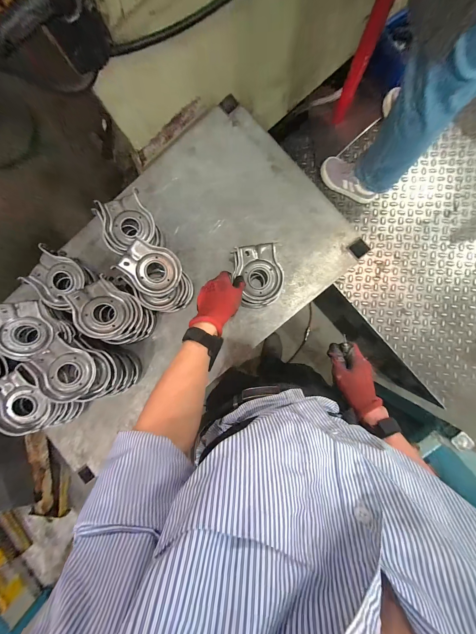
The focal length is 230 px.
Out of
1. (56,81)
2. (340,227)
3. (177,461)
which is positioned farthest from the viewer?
(340,227)

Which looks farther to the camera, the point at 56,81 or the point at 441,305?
the point at 441,305

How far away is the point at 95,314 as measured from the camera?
18.51 inches

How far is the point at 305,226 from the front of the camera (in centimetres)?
54.0

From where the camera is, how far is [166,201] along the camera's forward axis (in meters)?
0.564

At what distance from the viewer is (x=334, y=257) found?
529 millimetres

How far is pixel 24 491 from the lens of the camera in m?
1.238

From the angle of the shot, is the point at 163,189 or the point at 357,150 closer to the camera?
the point at 163,189

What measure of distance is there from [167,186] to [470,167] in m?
1.179

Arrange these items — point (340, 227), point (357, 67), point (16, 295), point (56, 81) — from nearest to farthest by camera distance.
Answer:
point (56, 81)
point (340, 227)
point (16, 295)
point (357, 67)

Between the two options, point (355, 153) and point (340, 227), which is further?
point (355, 153)

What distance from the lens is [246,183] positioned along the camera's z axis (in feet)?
1.797

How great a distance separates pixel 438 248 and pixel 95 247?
121.7 centimetres

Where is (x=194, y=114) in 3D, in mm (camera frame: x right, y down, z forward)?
(-113, -522, 597)

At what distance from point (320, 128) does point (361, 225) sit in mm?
450

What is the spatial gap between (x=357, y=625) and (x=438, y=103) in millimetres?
845

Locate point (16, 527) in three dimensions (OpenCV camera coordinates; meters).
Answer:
(-1.160, 1.105, 1.215)

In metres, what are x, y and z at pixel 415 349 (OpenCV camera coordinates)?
(0.719, 0.132, 0.936)

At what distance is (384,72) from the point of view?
2.782 ft

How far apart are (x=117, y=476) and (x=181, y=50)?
823mm

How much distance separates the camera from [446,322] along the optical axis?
0.927 m

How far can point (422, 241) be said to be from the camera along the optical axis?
3.047 ft

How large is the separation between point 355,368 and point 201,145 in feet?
1.969
